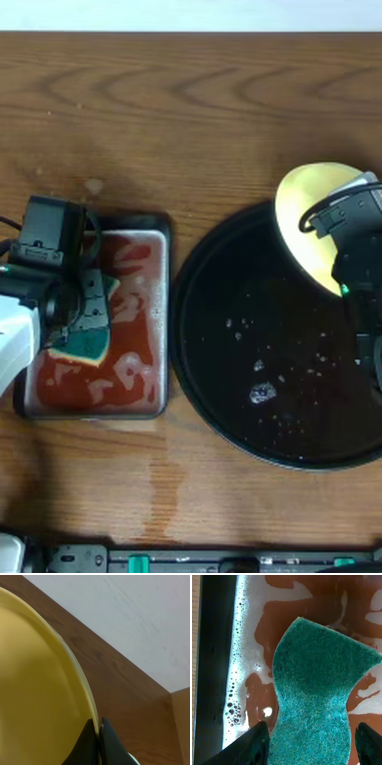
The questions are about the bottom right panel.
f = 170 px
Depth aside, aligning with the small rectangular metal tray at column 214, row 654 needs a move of 6.5 cm to the left and 3.2 cm up.
